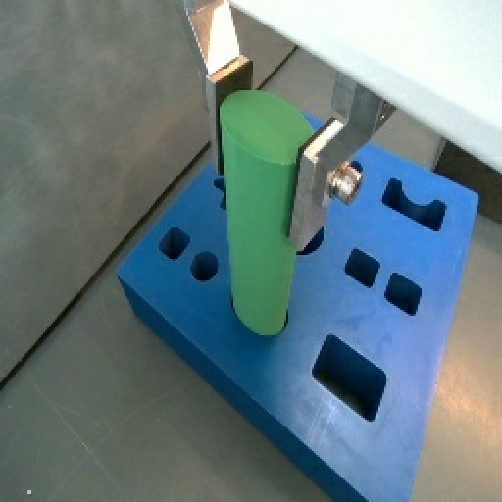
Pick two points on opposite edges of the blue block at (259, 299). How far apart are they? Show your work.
True size: about 24.3 cm
Edge pixels: (121, 267), (443, 343)
Size in pixels = sqrt((443 - 121)^2 + (343 - 267)^2) = 331 px
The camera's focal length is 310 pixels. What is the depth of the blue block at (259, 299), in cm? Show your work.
Distance = focal length * true size / size in pixels = 310 * 24.3 / 331 = 22.8 cm
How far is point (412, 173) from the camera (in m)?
0.290
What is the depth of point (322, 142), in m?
0.116
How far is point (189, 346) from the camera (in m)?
0.225
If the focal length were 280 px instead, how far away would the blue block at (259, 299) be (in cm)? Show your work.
Distance = focal length * true size / size in pixels = 280 * 24.3 / 331 = 20.6 cm
